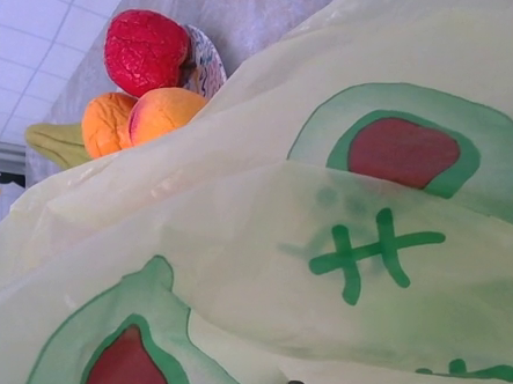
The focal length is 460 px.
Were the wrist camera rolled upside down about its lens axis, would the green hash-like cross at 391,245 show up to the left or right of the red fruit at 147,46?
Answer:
left
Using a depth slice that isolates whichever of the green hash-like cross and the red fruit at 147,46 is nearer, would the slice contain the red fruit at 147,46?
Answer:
no
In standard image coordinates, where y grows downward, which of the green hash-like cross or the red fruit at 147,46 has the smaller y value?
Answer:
the red fruit
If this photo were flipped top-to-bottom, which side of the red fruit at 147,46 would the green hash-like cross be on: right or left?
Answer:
right
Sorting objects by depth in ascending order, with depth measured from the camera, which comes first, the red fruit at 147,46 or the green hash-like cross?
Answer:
the green hash-like cross
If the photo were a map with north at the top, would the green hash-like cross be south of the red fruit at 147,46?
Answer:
yes
